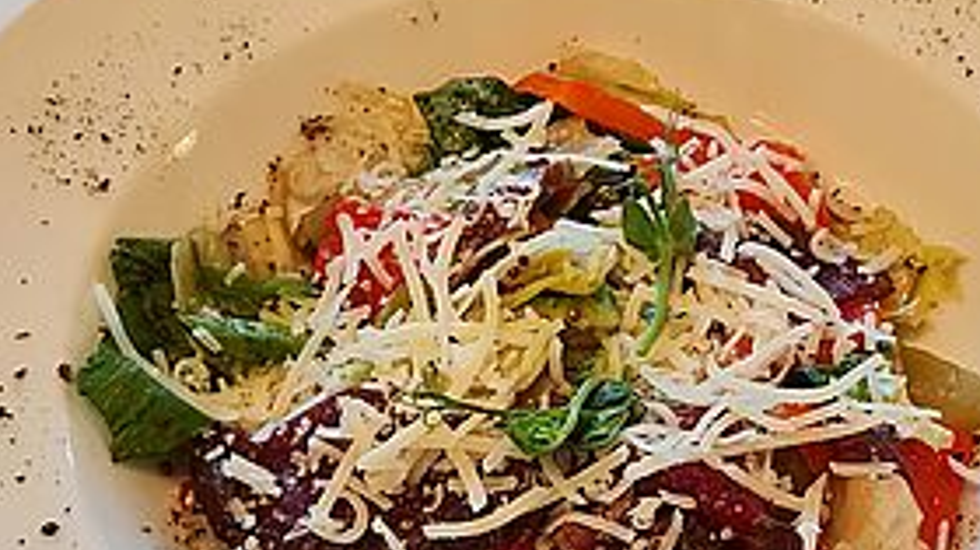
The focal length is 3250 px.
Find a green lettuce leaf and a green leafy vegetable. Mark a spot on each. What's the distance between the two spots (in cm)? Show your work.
Green lettuce leaf: pixel (138, 408), depth ≈ 57.9 cm
Green leafy vegetable: pixel (558, 422), depth ≈ 56.6 cm
Offset in the image plane ≈ 7.5 cm
Depth offset = 57.9 − 56.6 = 1.3 cm
Straight-line distance = √(offset in the image plane² + depth offset²) = √(7.5² + 1.3²) = 7.6 cm
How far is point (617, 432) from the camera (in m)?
0.568
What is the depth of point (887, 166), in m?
0.658
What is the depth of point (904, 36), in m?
0.648
